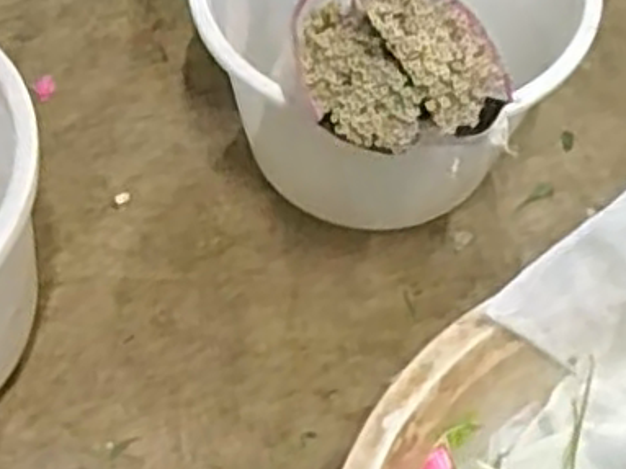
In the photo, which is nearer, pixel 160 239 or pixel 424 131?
pixel 424 131

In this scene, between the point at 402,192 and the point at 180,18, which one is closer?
the point at 402,192

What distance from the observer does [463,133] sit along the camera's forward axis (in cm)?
119.2

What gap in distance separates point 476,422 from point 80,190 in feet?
3.094

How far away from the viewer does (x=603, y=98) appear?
1.847m

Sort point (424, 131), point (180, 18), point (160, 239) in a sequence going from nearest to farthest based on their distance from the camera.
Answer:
1. point (424, 131)
2. point (160, 239)
3. point (180, 18)

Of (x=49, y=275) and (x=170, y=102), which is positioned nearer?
(x=49, y=275)

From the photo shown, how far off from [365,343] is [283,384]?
0.142m

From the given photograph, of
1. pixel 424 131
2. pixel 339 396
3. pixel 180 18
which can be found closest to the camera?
pixel 424 131

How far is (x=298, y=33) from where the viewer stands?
1193 mm

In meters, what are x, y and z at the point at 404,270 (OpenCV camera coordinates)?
(0.145, 0.057, 1.648)

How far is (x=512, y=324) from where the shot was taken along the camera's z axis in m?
0.958

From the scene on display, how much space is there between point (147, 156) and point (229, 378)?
0.446 meters

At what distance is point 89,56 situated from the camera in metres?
1.909

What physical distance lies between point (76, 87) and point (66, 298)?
0.464 metres

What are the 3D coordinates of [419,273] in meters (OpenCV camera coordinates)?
(0.167, 0.062, 1.643)

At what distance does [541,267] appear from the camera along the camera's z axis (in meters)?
0.921

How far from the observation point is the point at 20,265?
1.416 metres

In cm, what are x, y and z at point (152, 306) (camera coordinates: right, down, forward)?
(-25.3, 11.4, 160.3)

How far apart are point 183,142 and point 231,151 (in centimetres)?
8.7

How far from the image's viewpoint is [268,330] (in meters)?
1.584

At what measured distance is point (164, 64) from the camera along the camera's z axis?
1861 millimetres

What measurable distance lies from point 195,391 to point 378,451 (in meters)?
0.696
